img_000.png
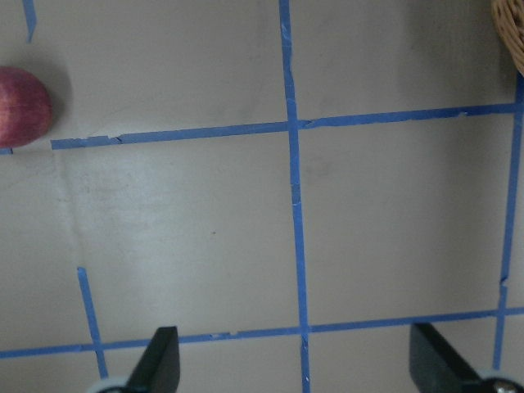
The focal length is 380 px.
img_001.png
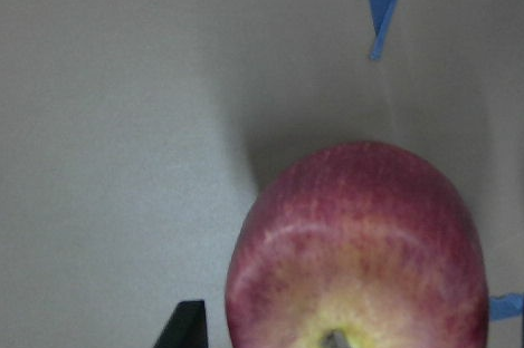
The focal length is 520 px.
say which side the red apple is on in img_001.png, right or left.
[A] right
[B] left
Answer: [A] right
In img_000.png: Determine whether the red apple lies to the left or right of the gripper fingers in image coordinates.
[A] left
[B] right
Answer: [A] left
